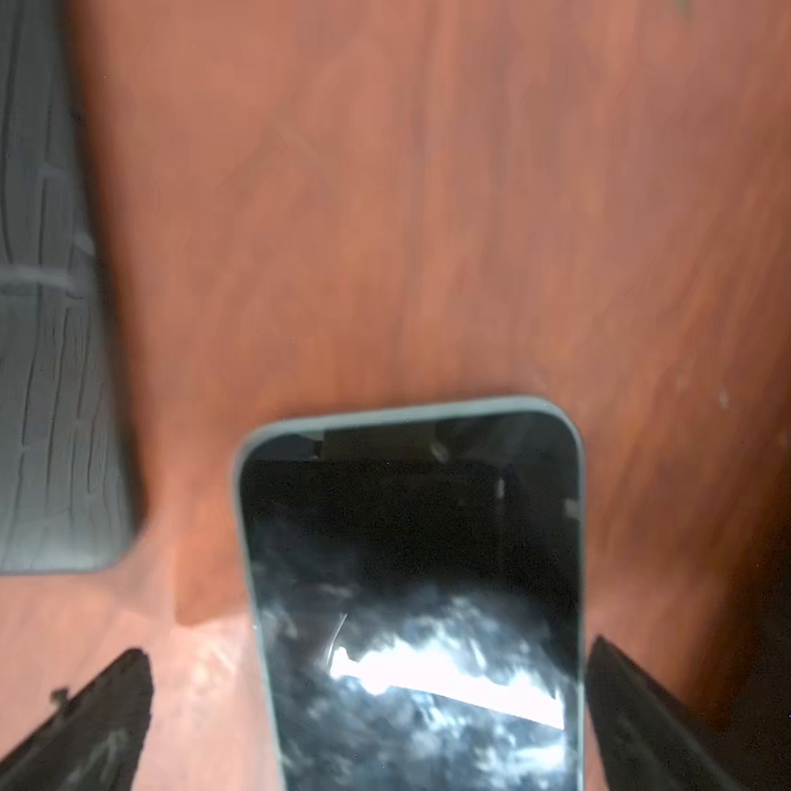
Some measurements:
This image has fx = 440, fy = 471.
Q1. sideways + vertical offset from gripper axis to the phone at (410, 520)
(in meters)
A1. Right 0.008 meters, up 0.023 meters

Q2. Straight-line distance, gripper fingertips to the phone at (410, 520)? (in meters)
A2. Approx. 0.028 meters

